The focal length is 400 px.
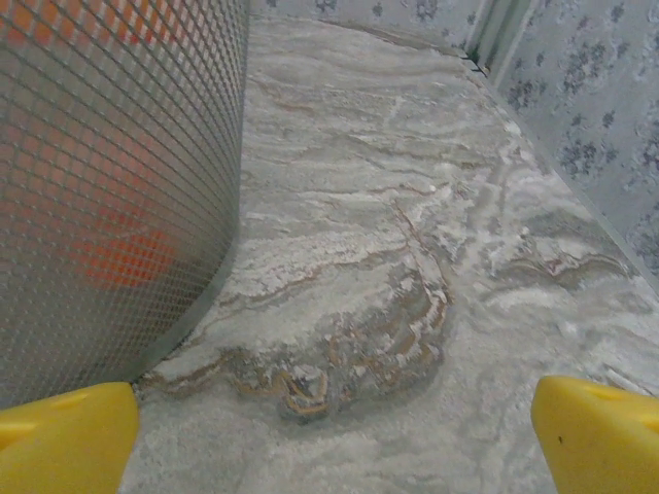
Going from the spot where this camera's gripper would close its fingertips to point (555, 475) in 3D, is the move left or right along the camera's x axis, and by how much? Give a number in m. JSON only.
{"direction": "right", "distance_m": 0.048}

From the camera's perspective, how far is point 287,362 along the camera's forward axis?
0.565 ft

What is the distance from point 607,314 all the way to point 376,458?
0.506 ft

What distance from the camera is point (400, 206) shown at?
25.0 centimetres

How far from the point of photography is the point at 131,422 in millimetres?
92

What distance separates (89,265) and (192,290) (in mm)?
55

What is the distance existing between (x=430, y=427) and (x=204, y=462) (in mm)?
88

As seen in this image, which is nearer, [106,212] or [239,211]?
[106,212]

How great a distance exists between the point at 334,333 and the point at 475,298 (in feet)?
0.260

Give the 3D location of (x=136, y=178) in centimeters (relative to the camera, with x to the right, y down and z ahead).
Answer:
(-5.4, -1.9, 11.1)

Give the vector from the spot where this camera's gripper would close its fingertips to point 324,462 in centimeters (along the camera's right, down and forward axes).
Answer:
(-0.3, 4.5, 5.5)

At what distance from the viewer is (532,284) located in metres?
0.223

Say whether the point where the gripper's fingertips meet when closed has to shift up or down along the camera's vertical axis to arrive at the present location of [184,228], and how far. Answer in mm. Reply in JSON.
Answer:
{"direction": "up", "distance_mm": 42}

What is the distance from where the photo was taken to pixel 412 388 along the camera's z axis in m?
0.173

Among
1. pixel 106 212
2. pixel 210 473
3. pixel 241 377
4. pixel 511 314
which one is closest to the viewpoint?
pixel 106 212

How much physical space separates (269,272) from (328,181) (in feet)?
0.269

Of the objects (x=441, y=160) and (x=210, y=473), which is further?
(x=441, y=160)

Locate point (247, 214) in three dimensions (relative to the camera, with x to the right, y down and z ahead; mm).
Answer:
(-47, -18, 226)

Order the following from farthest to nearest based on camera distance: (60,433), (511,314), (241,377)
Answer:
(511,314) → (241,377) → (60,433)

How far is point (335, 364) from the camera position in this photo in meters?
0.175

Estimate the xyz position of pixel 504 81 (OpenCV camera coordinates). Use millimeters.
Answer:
(205, -196, 471)

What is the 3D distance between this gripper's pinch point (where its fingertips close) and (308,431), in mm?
72

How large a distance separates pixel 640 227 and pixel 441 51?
256 millimetres

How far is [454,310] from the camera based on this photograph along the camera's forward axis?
8.01 inches

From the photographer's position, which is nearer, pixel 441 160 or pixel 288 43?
pixel 441 160

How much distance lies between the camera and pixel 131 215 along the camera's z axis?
115 millimetres

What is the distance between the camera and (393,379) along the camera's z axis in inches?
6.86
